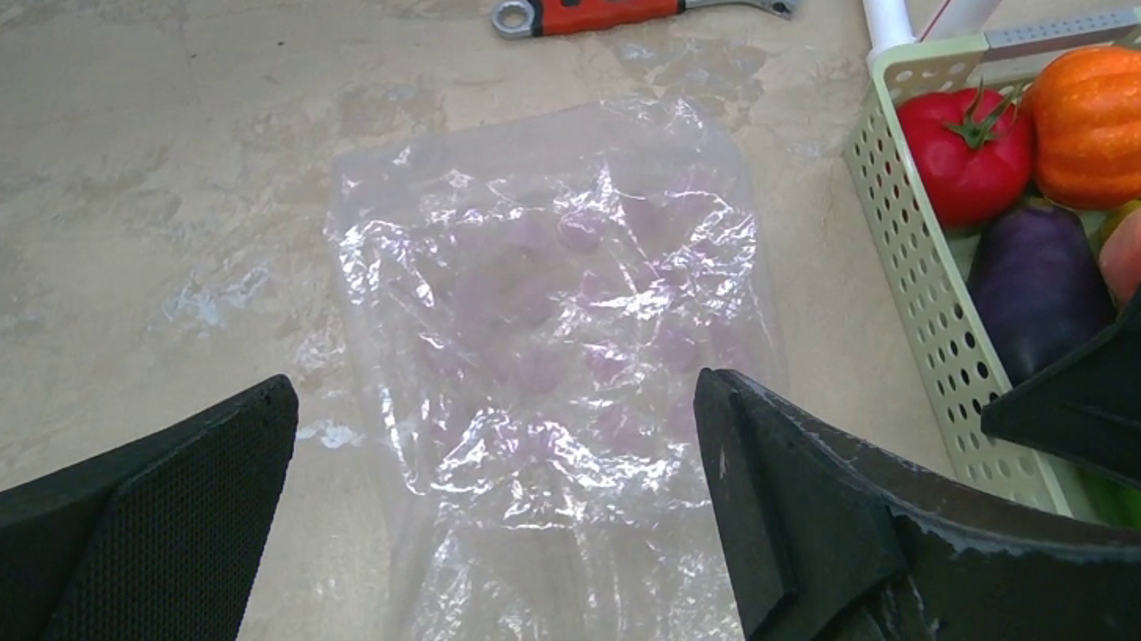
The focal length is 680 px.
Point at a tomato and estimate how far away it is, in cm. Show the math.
Pixel: (968, 131)
Endpoints: (953, 92), (1000, 212)
Size in the image = √((1000 - 953)² + (212 - 92)²) = 129 px
True size ≈ 7.2 cm
Distance from the camera = focal length · true size / size in the image = 680 · 7.2 / 129 = 38.0 cm
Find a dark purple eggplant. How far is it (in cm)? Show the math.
Pixel: (1038, 288)
Endpoints: (979, 314), (1093, 258)
Size in the image = √((1093 - 979)² + (314 - 258)²) = 127 px
True size ≈ 6.2 cm
Distance from the camera = focal length · true size / size in the image = 680 · 6.2 / 127 = 33.2 cm
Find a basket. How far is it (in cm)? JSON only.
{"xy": [1000, 58], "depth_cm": 36.3}
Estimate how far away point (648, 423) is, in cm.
37.8
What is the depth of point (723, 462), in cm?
12.8
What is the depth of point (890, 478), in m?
0.086
